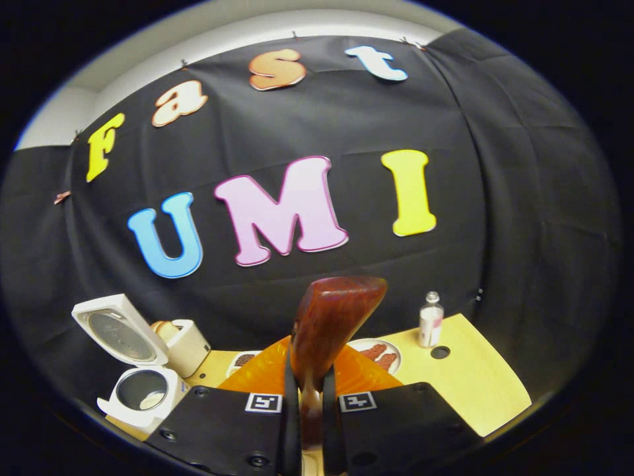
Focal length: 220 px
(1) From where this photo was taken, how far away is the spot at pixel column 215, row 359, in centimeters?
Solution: 58.1 centimeters
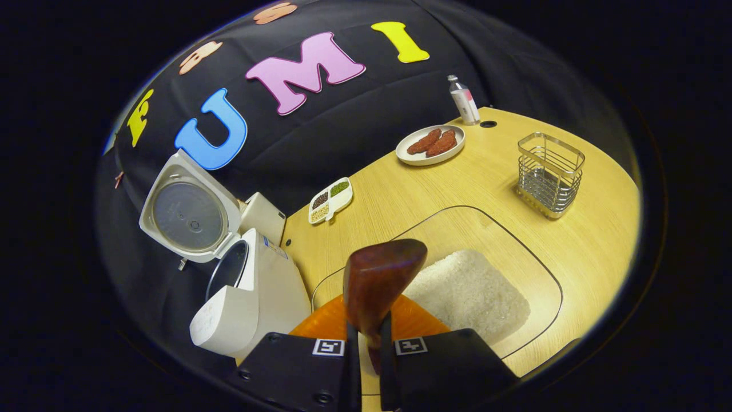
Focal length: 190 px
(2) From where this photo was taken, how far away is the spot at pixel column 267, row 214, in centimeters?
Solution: 53.8 centimeters
